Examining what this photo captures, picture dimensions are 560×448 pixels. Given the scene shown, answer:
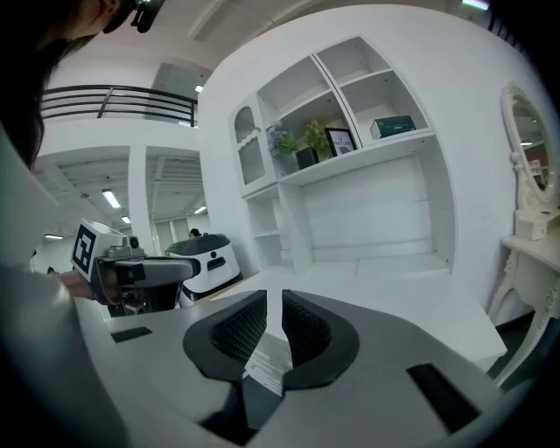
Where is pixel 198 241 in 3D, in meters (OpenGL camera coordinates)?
(-0.629, -0.138, -0.932)

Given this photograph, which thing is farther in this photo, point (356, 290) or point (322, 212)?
point (322, 212)

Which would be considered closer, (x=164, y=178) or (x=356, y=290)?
(x=356, y=290)

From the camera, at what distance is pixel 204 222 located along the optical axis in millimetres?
5891

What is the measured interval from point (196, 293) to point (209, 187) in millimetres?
1303

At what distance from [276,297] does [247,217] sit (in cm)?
50.9

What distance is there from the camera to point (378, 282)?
1.379 ft

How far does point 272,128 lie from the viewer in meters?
0.532

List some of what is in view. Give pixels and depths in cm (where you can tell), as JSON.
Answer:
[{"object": "leafy green plant", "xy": [315, 133], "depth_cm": 59.3}, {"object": "arched mesh door", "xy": [248, 130]}]

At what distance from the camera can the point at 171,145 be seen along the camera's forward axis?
1381 mm

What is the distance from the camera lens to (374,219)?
0.612 m

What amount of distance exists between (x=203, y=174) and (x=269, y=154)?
1.516m

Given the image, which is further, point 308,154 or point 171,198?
point 171,198

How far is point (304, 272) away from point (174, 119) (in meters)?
2.961

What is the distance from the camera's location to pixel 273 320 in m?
0.377

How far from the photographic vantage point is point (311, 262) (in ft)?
2.659

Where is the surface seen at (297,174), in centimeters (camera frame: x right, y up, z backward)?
(8.3, 22.4, -58.3)

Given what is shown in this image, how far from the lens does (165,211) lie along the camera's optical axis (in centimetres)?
460.7
